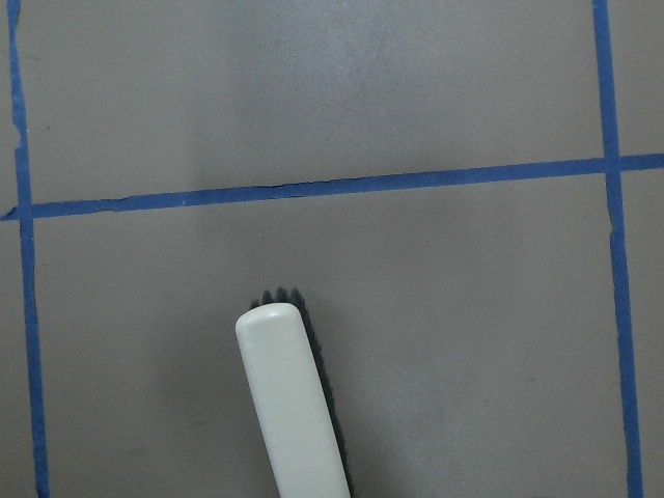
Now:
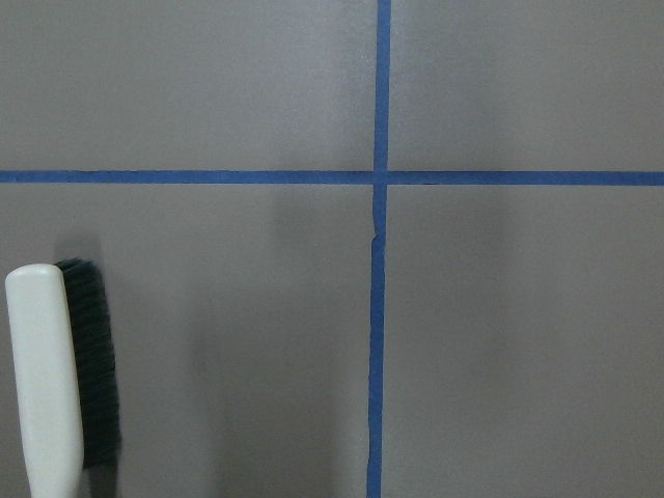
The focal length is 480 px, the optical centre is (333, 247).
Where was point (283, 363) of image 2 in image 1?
[524, 379]
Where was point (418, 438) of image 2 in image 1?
out of view
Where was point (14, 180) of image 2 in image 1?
[183, 203]
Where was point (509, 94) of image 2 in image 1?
out of view
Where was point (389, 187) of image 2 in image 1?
[624, 174]
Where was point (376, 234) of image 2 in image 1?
[613, 229]
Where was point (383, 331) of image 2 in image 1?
[631, 334]
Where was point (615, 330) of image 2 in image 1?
out of view
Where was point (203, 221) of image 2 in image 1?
[415, 231]
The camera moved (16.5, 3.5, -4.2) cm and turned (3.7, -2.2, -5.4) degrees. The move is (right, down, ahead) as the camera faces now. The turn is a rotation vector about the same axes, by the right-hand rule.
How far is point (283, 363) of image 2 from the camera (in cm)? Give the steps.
Match in image 1: (524, 379)
Lens distortion: small
With the camera's turn undone = (524, 379) rotated by (-3.7, 2.2, 5.4) degrees = (535, 434)
Disparity in x = 535 - 283 = 252 px
Pixels from centre = 535 - 333 = 202 px
Depth = (focal length * move right - pixels from centre * move ahead) / disparity = (480 * 16.5 - 202 * (-4.2)) / 252 = (7920 - (-848.4)) / 252 = 8768.4 / 252 = 34.8 cm
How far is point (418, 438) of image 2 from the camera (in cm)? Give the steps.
Match in image 1: out of view, so can't triangulate
Depth ≈ 33.5 cm
